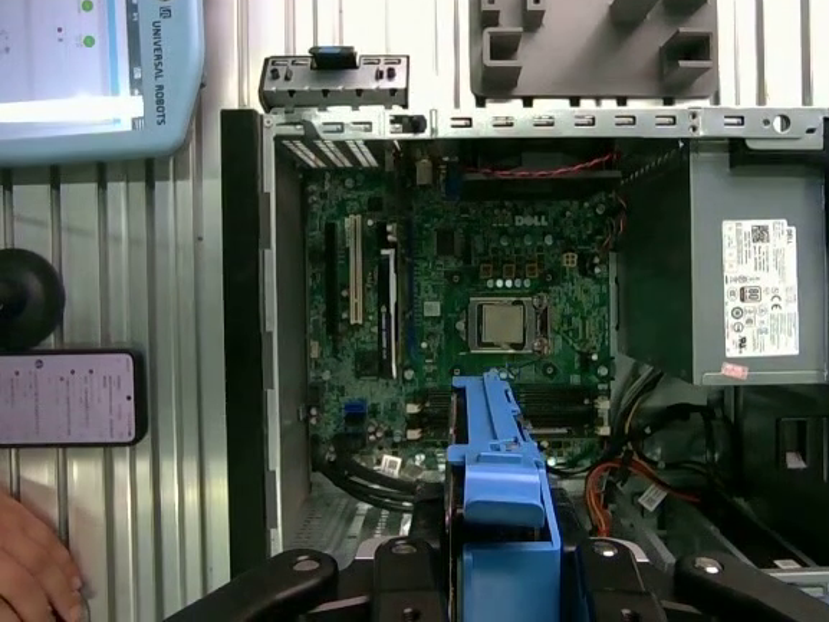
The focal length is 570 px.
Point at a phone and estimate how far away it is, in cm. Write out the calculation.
Position in the image: (65, 398)
Edges: (72, 351), (74, 446)
Size in the image = √((74 - 72)² + (446 - 351)²) = 95 px
Physical size ≈ 7.7 cm
Distance from the camera = focal length · physical size / size in the image = 570 · 7.7 / 95 = 46.2 cm
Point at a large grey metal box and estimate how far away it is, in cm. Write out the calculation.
Position in the image: (694, 198)
Edges: (724, 142), (724, 382)
Size in the image = 382 - 142 = 240 px
Physical size ≈ 13.6 cm
Distance from the camera = focal length · physical size / size in the image = 570 · 13.6 / 240 = 32.3 cm
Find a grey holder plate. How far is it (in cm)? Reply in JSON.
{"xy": [582, 15], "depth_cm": 46.7}
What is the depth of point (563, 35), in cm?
46.7
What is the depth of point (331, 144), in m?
0.37
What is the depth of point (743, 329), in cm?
32.0
